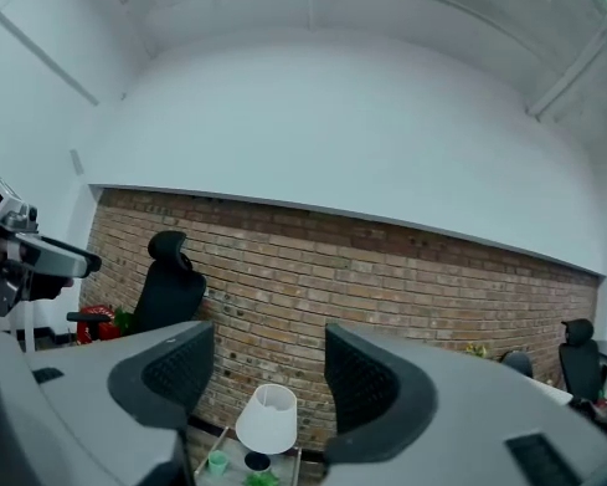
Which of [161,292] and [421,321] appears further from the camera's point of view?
[421,321]

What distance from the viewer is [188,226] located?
0.988 m

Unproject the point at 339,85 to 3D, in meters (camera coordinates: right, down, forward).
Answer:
(0.262, -0.983, 0.971)

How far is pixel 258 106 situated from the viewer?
943 millimetres

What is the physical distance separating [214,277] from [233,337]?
0.340 metres

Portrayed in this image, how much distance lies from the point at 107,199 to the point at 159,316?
3.885 feet

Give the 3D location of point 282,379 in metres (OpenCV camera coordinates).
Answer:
(-0.088, 0.715, 0.867)

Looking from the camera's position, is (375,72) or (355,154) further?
(375,72)

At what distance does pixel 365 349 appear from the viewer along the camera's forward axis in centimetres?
7.0

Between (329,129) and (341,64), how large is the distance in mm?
670

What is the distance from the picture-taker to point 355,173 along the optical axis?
0.876 metres

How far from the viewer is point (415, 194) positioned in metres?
0.862

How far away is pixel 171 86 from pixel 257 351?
202.2cm

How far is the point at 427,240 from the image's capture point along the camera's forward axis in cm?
97.7

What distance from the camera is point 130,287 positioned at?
922 mm

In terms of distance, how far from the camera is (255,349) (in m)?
0.890

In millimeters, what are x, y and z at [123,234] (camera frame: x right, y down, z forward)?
(-1276, -45, 979)

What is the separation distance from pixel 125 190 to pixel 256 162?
113.1 cm

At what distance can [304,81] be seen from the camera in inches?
38.40

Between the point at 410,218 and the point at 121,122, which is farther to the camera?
the point at 121,122

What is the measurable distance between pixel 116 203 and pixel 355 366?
1.787 m
